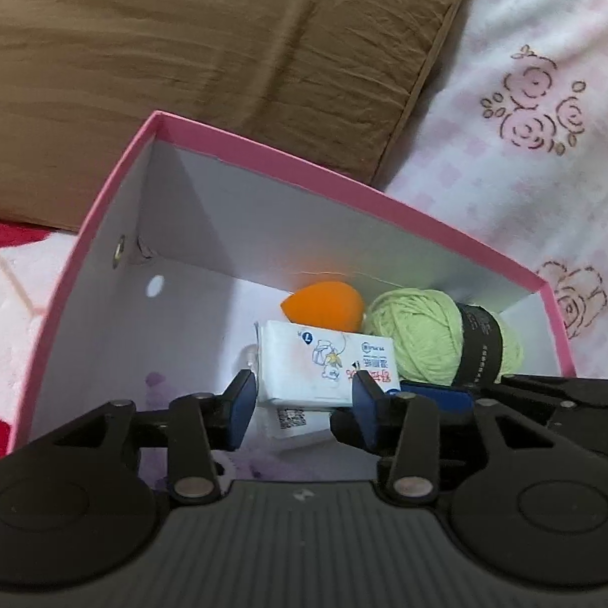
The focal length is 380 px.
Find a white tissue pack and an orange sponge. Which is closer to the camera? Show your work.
White tissue pack: pixel (322, 368), depth ≈ 18.5 cm
Orange sponge: pixel (324, 306), depth ≈ 23.5 cm
Compare the depths: 18.5 < 23.5
Closer to the camera: white tissue pack
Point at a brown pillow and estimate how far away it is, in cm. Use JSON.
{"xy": [147, 83], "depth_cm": 15.6}
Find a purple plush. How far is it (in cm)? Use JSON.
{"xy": [157, 383], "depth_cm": 19.5}
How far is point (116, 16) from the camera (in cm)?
13.6
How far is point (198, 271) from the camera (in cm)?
23.9
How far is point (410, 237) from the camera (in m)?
0.206
